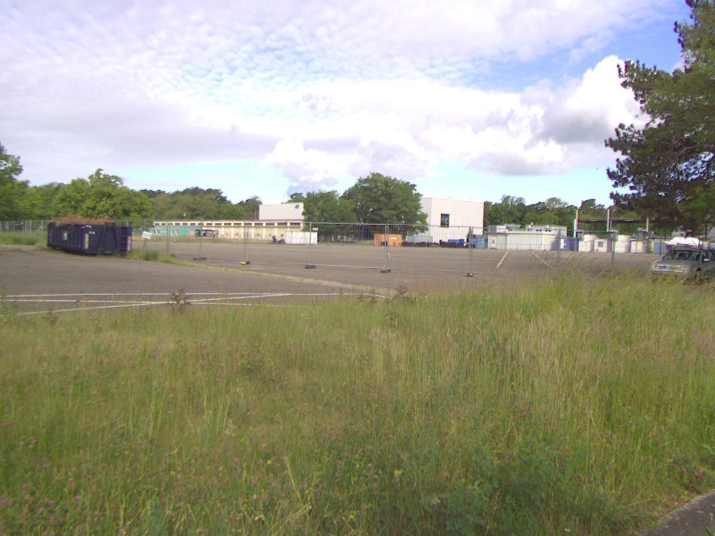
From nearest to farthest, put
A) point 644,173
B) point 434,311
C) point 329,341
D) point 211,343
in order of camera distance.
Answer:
point 211,343
point 329,341
point 434,311
point 644,173

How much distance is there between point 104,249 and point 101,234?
0.75 metres

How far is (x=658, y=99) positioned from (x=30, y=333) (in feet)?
83.9

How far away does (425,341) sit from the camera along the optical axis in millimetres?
6415

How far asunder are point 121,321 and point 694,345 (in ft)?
19.3

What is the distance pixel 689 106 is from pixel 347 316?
2586cm

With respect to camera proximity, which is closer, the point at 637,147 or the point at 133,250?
the point at 637,147

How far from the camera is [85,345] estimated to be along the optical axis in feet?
18.4

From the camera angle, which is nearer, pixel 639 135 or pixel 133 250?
pixel 639 135

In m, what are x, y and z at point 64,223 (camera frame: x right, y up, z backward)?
(-15.50, 2.24, -31.93)

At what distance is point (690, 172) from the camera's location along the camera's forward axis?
32.6 metres

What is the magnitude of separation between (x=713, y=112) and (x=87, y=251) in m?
28.3

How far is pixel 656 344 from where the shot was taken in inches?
237

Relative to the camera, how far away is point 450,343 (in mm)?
6678

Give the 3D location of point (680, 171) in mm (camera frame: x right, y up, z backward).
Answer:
(16991, 4900, -32819)

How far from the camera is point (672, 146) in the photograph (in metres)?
29.4

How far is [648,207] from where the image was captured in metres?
28.8

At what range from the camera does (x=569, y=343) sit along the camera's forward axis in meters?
5.75

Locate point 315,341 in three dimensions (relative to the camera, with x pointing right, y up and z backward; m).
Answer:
(-0.44, -0.74, -6.40)

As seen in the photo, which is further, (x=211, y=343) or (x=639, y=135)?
(x=639, y=135)

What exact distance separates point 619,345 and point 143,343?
4577 mm

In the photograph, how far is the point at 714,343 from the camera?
19.4 ft

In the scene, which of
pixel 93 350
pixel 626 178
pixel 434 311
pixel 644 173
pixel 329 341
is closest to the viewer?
pixel 93 350
